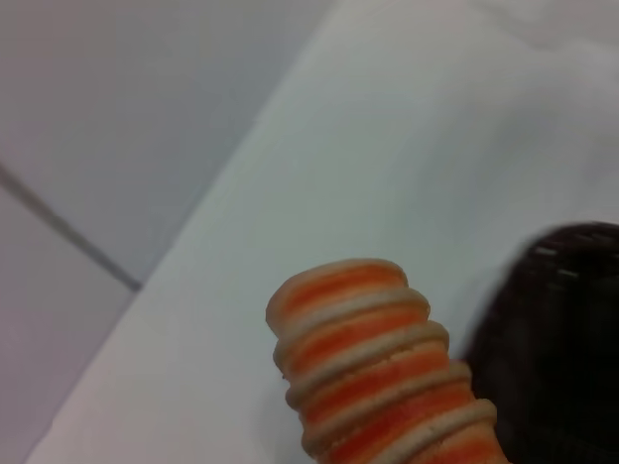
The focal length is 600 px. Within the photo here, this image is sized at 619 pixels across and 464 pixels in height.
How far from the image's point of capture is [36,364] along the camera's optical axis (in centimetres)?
44.7

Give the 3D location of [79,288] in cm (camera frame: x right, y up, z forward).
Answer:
(-17.5, -4.3, 46.1)

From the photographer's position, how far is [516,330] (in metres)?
0.41

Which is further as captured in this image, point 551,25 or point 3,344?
point 551,25

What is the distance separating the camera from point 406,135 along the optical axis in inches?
20.57

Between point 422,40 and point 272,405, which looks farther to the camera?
point 422,40

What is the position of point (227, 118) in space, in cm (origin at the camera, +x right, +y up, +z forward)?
(-7.2, 10.0, 53.2)

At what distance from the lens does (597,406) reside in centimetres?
38.7

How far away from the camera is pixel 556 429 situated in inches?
15.28

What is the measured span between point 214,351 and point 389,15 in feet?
1.18

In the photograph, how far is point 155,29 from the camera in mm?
427

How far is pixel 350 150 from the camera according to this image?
0.53m

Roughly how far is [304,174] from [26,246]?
0.763 feet

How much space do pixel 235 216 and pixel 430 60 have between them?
0.23 meters

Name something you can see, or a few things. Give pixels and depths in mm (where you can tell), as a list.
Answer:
- long bread [376, 371]
- basket [569, 332]: 408 mm

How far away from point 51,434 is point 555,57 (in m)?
0.50

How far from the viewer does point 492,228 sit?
46.0cm

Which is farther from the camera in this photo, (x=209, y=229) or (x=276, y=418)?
(x=209, y=229)
